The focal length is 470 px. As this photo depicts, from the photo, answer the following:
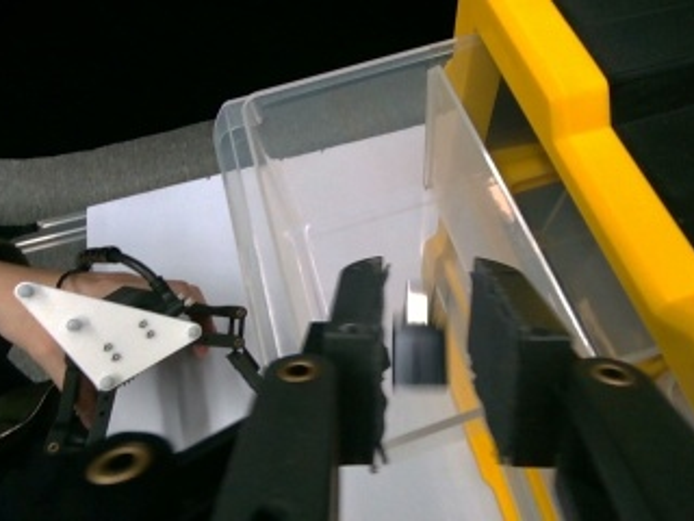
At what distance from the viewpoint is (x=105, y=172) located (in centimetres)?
123.2

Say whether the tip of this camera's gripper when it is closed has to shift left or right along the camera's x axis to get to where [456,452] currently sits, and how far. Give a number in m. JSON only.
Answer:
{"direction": "right", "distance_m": 0.072}

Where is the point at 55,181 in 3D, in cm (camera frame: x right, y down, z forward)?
(-73.4, -20.1, 124.2)

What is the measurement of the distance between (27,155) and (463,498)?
1.237 meters

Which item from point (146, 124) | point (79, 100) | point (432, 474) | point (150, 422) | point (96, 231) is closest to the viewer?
point (432, 474)

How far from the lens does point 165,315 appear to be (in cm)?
31.0

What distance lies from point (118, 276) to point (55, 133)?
3.074 ft

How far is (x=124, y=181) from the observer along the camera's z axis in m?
1.212

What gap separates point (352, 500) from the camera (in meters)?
0.367

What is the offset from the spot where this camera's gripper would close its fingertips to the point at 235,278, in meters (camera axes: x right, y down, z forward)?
(-0.123, 0.011, 0.349)

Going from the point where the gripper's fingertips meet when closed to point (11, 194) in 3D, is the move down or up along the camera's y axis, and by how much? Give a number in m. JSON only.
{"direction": "up", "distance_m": 0.173}

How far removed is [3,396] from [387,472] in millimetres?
451

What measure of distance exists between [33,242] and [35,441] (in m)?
0.939

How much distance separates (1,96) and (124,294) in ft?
3.110

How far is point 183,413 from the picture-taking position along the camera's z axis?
41.1 centimetres

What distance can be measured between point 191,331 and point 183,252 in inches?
7.90

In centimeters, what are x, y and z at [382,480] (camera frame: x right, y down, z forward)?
(2.9, 17.4, 37.1)

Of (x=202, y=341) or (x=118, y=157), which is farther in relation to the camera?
(x=118, y=157)

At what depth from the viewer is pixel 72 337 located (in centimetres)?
27.1

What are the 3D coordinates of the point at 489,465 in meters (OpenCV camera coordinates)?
(0.107, 0.154, 0.345)

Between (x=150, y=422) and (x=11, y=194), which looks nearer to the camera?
(x=150, y=422)

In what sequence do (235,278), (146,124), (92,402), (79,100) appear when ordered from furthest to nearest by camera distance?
(146,124) > (79,100) > (235,278) > (92,402)

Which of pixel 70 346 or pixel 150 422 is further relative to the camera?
pixel 150 422

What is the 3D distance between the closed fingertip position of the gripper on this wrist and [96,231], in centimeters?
47.8

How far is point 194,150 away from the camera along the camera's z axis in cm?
122.0

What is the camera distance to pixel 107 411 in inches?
12.71

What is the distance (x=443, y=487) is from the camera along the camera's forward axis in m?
0.364
